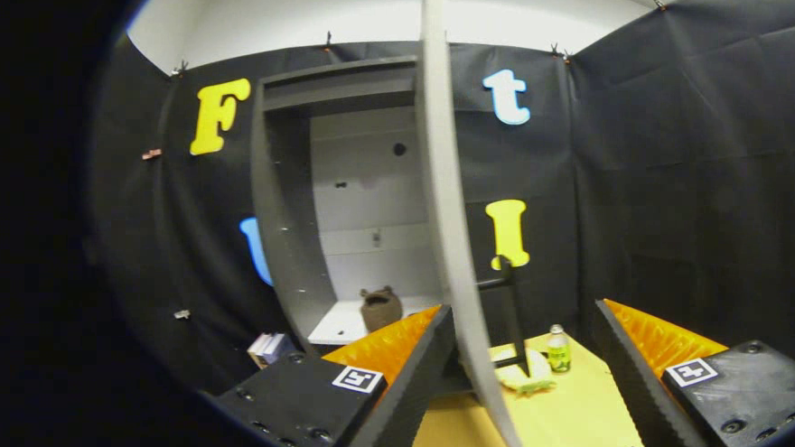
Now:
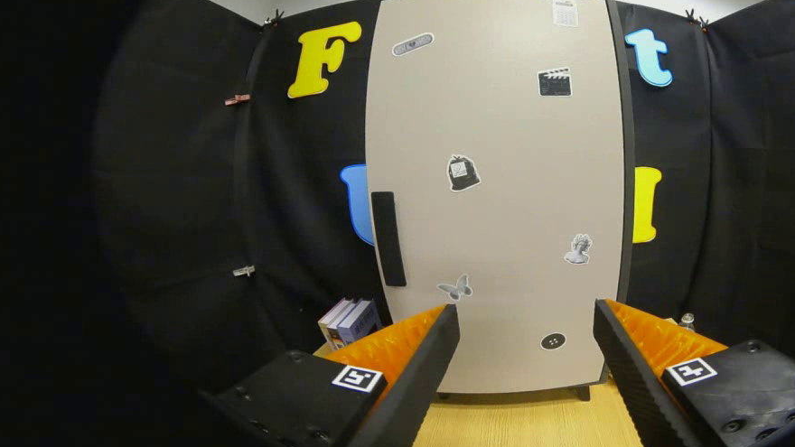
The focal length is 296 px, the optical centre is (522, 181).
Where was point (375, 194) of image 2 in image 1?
[267, 244]
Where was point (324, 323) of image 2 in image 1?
[253, 352]
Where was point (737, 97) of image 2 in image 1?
[595, 125]
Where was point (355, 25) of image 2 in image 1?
[245, 83]
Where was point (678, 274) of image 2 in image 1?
[563, 291]
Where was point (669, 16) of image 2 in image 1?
[533, 53]
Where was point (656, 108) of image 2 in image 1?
[515, 144]
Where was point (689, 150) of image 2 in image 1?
[552, 178]
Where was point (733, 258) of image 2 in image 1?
[609, 271]
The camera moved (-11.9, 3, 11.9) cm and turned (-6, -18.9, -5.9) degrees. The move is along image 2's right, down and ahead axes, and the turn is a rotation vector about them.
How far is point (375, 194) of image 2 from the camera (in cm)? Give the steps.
Match in image 1: (267, 244)
Lens distortion: too large to triangulate
Estimated depth ≈ 35.9 cm
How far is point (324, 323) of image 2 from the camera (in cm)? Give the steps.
Match in image 1: (253, 352)
Lens distortion: too large to triangulate
Estimated depth ≈ 45.4 cm
